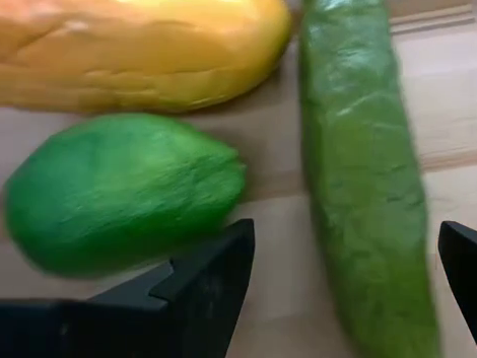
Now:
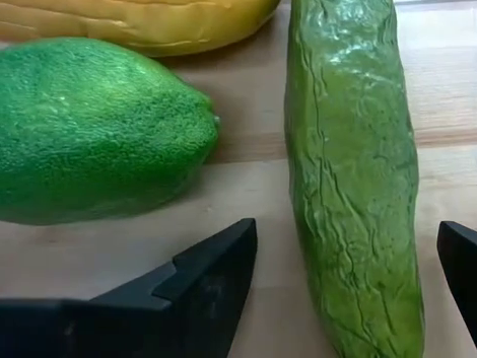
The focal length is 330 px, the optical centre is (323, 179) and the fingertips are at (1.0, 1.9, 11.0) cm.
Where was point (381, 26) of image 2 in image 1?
[384, 74]
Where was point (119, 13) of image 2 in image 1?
[148, 84]
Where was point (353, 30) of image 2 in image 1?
[360, 83]
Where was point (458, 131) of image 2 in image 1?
[460, 154]
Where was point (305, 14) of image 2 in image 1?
[316, 70]
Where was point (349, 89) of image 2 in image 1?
[361, 140]
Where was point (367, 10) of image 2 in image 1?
[373, 61]
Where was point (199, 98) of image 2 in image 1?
[228, 155]
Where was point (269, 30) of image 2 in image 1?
[277, 71]
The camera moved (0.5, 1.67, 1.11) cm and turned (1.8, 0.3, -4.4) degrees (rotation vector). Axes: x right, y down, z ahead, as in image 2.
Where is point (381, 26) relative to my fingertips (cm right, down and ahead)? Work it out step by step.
Match in image 1: (384, 74)
Lens distortion: small
With the camera's turn undone = (384, 74) rotated by (-1.8, -0.3, 4.4) degrees = (389, 90)
Shift in y = 90 - 26 = 64 px
Pixels from centre = 90 - 179 = -89 px
Depth = (focal length * move down - pixels from centre * move ahead) / shift = (330 * 1.67 - (-89) * 1.11) / 64 = (551.1 - (-98.79)) / 64 = 649.89 / 64 = 10.2 cm
Right of the camera = (x - centre x) * depth / focal length = (381 - 323) * 10.2 / 330 = 1.8 cm
Down from the camera = (y - centre y) * depth / focal length = (26 - 179) * 10.2 / 330 = -4.7 cm
Offset = (right, down, depth) - fingertips = (1.8, -4.7, 10.2) - (1.0, 1.9, 11.0) = (0.8, -6.6, -0.8) cm
Would the fingertips close on that exact spot? no
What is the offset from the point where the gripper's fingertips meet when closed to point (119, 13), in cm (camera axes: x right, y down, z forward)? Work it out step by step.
Match in image 1: (148, 84)
Lens distortion: small
With the camera's turn undone = (148, 84) rotated by (-1.8, -0.3, 4.4) degrees = (155, 82)
Shift in y = 82 - 13 = 69 px
Pixels from centre = 82 - 179 = -97 px
Depth = (focal length * move down - pixels from centre * move ahead) / shift = (330 * 1.67 - (-97) * 1.11) / 69 = (551.1 - (-107.67)) / 69 = 658.77 / 69 = 9.5 cm
Right of the camera = (x - centre x) * depth / focal length = (119 - 323) * 9.5 / 330 = -5.9 cm
Down from the camera = (y - centre y) * depth / focal length = (13 - 179) * 9.5 / 330 = -4.8 cm
Offset = (right, down, depth) - fingertips = (-5.9, -4.8, 9.5) - (1.0, 1.9, 11.0) = (-6.9, -6.7, -1.5) cm
Would the fingertips close on that exact spot? no
